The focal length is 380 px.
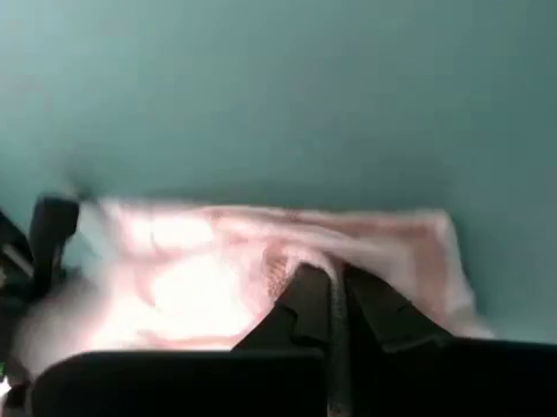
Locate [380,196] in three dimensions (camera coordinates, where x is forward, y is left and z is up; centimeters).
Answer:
(10.6, -2.9, 0.3)

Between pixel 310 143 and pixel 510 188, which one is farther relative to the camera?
pixel 310 143

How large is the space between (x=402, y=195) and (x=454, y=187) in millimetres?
15

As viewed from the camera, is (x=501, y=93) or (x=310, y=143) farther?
(x=310, y=143)

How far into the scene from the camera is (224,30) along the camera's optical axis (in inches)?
4.33

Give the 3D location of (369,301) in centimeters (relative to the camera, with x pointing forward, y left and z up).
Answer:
(7.5, -1.8, -1.9)

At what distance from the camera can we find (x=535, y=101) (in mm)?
67

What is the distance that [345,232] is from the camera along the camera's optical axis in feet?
0.36

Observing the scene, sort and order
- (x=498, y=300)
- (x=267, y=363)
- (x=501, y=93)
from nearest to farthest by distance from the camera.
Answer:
1. (x=267, y=363)
2. (x=501, y=93)
3. (x=498, y=300)

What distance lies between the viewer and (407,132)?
0.292 feet

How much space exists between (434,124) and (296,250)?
52mm

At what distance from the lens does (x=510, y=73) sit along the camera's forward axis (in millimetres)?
67

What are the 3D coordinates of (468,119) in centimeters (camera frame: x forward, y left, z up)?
(7.8, -4.0, 1.9)

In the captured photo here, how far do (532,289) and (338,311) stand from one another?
49 mm

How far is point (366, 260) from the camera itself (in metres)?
0.10

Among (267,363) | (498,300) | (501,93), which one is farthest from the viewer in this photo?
(498,300)

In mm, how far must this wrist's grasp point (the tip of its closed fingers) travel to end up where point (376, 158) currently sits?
36

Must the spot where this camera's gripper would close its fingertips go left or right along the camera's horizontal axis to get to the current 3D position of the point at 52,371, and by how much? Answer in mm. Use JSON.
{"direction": "left", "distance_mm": 35}

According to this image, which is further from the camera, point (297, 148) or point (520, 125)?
point (297, 148)

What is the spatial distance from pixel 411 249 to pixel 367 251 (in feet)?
0.04

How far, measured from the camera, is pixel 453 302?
0.10 meters

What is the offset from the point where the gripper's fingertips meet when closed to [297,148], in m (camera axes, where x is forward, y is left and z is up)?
(0.010, 0.007, 0.038)

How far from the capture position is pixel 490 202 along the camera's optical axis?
0.280ft

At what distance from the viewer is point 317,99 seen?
0.332 feet
